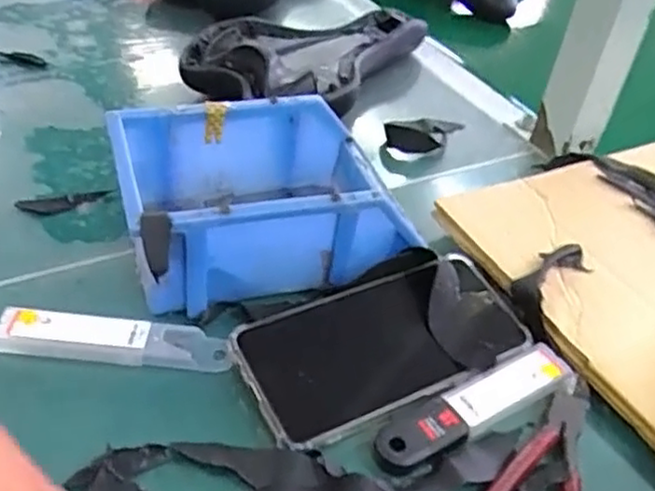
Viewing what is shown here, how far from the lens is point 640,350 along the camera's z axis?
1.372ft

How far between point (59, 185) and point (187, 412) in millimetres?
213

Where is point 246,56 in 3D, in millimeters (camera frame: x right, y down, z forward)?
(-68, -158, 590)

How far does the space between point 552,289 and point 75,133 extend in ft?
1.242

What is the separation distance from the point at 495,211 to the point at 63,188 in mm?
306

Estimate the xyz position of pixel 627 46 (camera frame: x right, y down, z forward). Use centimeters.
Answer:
(22.7, -15.1, 53.2)

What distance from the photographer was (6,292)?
42.1 cm

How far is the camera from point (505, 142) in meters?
0.612

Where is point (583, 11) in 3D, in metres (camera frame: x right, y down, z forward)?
(0.198, -0.181, 0.544)

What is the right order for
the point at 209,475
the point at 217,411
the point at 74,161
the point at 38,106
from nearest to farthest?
the point at 209,475 < the point at 217,411 < the point at 74,161 < the point at 38,106

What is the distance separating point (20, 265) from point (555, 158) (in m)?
0.409

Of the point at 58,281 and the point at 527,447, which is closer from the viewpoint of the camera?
the point at 527,447

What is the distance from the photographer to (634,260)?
47.8cm

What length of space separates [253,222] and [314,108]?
0.412ft

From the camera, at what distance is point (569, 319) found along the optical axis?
0.425 metres

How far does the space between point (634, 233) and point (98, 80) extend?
459 mm

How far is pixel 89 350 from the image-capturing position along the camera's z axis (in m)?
0.381

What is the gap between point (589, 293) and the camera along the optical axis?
1.460 feet

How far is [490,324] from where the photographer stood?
0.421 m

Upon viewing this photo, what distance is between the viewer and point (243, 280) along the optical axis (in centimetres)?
41.9

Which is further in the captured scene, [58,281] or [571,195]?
[571,195]

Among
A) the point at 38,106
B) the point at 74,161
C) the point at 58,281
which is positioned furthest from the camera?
the point at 38,106

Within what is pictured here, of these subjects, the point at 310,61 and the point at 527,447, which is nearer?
the point at 527,447
